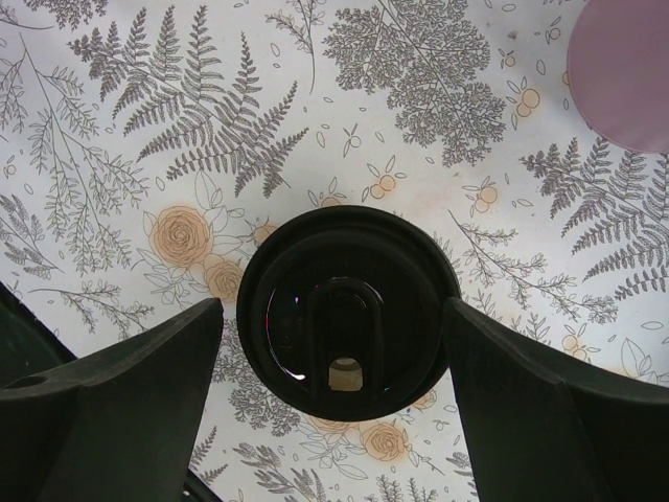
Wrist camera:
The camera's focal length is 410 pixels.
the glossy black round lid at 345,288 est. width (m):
0.08
